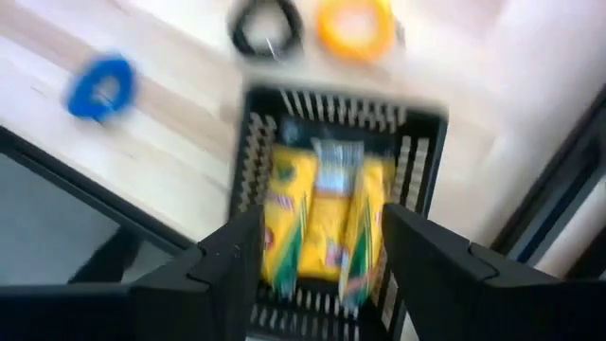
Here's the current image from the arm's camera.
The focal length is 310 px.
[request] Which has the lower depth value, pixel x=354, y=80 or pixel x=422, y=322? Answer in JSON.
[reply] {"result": "pixel x=422, y=322"}
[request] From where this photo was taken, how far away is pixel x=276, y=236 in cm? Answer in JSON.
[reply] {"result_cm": 21.6}
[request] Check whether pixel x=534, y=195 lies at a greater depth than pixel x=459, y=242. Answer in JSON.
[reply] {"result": true}
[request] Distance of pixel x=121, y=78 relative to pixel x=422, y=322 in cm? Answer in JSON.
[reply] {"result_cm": 26.2}
